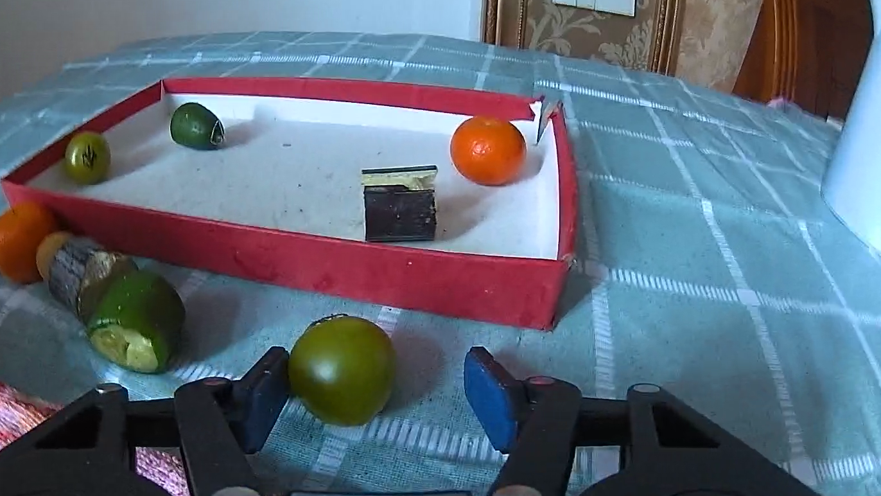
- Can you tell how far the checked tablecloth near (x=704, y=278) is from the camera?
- 20.9cm
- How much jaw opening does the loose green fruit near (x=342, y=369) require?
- 3.3cm
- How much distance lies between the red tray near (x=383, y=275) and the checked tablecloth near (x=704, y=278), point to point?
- 17.0cm
